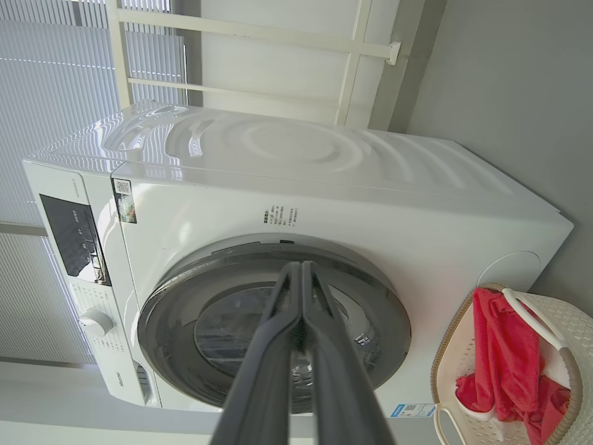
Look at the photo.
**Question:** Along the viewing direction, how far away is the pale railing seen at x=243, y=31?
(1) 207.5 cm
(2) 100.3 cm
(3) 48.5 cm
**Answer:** 2

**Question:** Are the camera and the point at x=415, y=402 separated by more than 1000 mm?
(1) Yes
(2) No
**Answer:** 2

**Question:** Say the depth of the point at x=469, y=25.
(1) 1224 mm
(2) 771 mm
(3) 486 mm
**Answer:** 2

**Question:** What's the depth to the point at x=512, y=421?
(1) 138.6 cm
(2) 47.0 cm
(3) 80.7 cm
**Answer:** 2

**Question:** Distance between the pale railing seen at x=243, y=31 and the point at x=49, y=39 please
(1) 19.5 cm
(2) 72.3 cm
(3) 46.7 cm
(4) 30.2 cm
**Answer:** 2

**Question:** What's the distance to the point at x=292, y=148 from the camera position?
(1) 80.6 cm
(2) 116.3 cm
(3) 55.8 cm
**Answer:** 3

